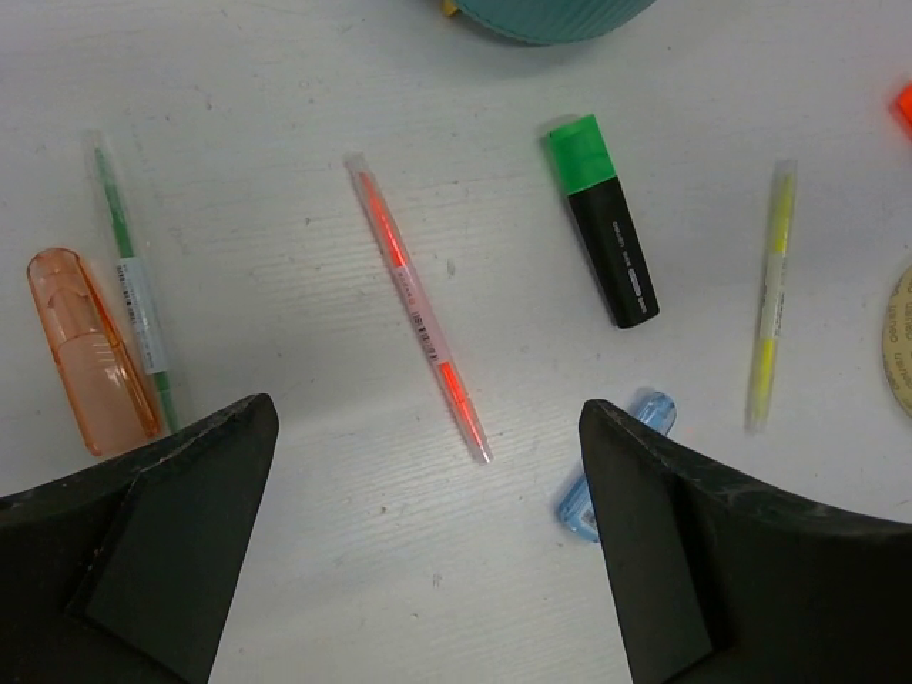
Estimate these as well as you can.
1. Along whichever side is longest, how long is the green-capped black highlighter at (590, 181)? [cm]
It measures roughly 10.3 cm.
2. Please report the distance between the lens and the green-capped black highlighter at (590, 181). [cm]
The depth is 26.8 cm.
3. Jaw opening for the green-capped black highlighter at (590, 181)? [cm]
Roughly 2.6 cm.
